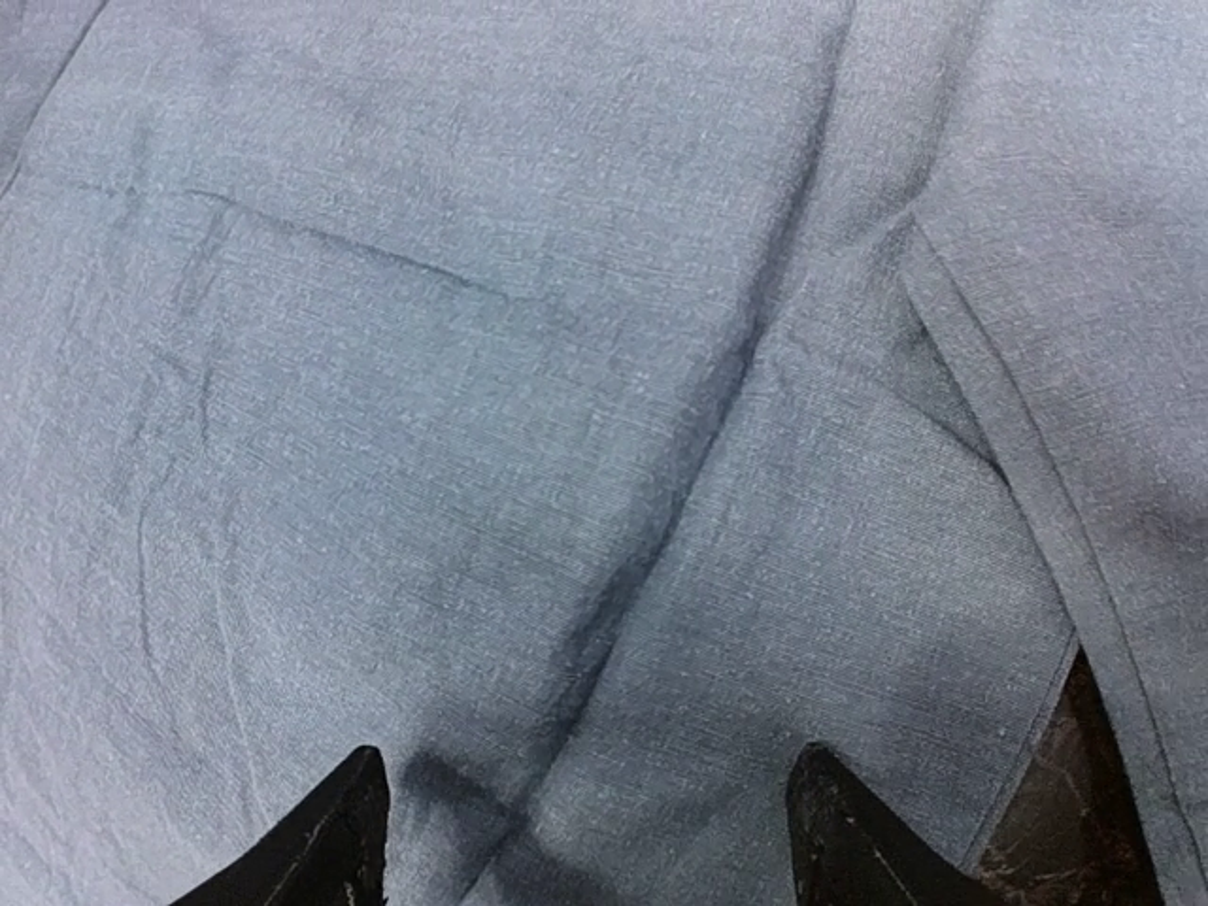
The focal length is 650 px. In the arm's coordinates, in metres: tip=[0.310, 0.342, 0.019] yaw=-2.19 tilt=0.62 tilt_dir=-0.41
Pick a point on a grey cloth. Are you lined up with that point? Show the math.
Grey cloth: at (487, 414)
Where the gripper would land, going straight down: (593, 772)
Gap right in the image ~ -0.018 m
Gap up in the image ~ 0.061 m
Image right, in the arm's axes = (cos(yaw), sin(yaw)) = (cos(-2.19), sin(-2.19)) = (-0.580, -0.814)
Image up, in the arm's axes = (-sin(yaw), cos(yaw)) = (0.814, -0.580)
Move = gap right * image right + gap up * image up = -0.018 * (-0.580, -0.814) + 0.061 * (0.814, -0.580) = (0.060, -0.021) m
New position = tip + move = (0.310, 0.342) + (0.060, -0.021) = (0.370, 0.321) m
Length of the move = sqrt(0.060**2 + (-0.021)**2) = 0.064 m
Lined up (within 0.02 m)? 0.064 >= 0.02, so no
